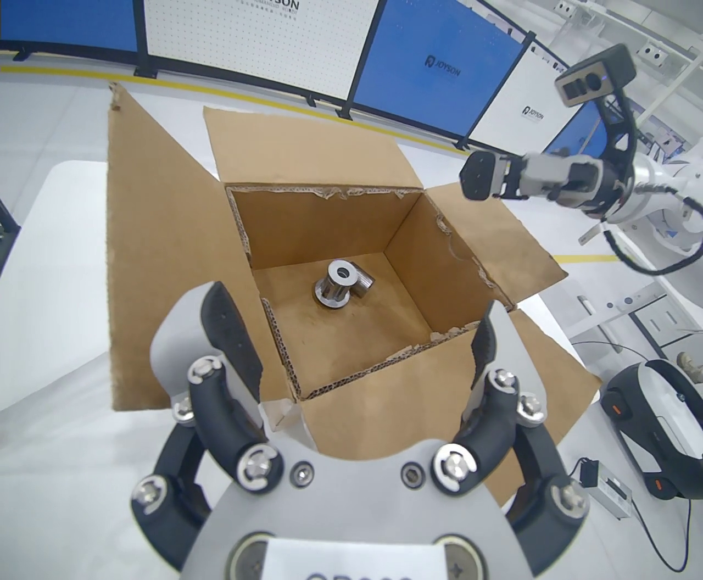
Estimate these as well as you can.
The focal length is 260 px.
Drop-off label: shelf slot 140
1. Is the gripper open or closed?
The gripper is open.
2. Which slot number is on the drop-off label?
The label says slot 140.
3. Is the small cylinder @ (x=364, y=284) nearer to the camera than the spot at pixel (x=330, y=546), or the other way round?
spot at pixel (x=330, y=546)
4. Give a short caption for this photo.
Gripper above metal parts in a box
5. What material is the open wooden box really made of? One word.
Cardboard
